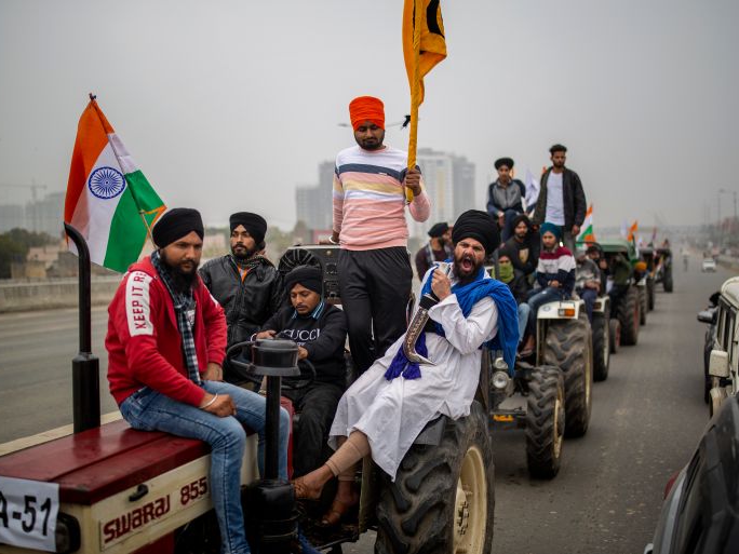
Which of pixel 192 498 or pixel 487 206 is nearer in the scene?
pixel 192 498

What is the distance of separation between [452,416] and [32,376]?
32.5 ft

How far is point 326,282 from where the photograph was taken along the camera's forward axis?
6343mm

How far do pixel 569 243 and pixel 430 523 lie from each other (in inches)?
345

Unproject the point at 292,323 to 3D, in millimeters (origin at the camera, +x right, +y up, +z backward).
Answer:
(-488, -294, -5269)

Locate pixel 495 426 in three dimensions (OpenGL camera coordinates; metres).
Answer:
(1.14, -1.35, -7.58)

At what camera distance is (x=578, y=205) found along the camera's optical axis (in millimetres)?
11871

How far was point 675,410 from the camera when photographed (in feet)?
34.5

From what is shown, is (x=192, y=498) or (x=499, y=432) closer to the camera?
(x=192, y=498)

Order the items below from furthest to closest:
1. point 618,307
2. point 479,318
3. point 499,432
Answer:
1. point 618,307
2. point 499,432
3. point 479,318

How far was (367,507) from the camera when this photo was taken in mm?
4301

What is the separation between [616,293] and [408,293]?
1306cm

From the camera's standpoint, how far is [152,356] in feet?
11.9

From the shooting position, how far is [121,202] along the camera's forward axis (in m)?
4.74

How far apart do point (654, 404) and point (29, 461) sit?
9.36 m

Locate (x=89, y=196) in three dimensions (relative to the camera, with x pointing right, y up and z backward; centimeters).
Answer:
(-157, 45, -466)

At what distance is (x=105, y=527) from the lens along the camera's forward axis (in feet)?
9.57

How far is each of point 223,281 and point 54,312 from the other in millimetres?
21283

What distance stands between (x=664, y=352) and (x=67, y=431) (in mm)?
12420

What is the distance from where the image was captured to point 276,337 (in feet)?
16.9

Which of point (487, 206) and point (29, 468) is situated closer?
point (29, 468)

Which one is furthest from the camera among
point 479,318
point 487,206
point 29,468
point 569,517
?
point 487,206

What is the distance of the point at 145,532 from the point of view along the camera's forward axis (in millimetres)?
3143
